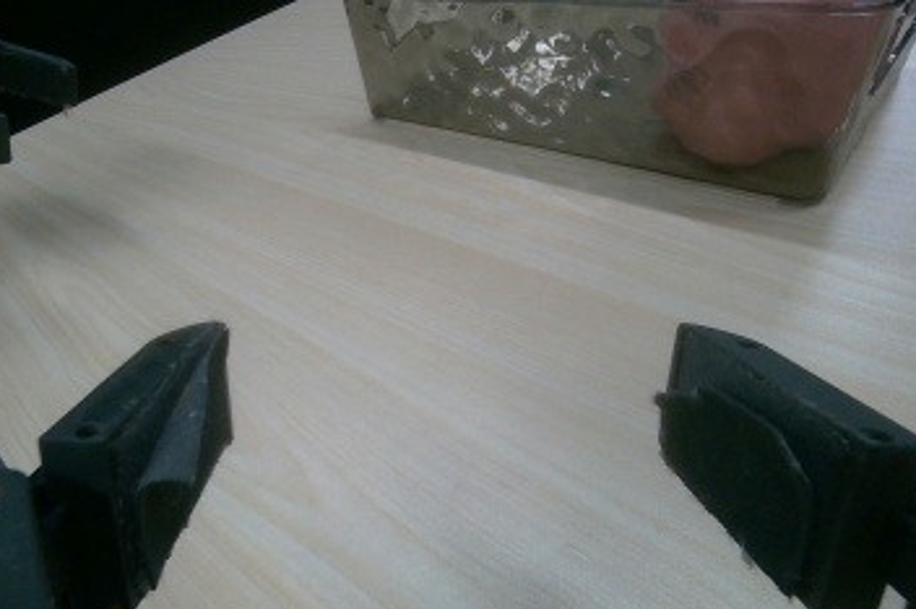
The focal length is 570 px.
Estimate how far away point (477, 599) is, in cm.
14.6
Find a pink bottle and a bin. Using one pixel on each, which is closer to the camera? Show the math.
Pink bottle: at (753, 89), depth ≈ 21.4 cm
Bin: at (519, 79), depth ≈ 28.2 cm
Depths: 21.4 < 28.2
Answer: pink bottle
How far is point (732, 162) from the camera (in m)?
0.238
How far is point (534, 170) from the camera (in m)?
0.290
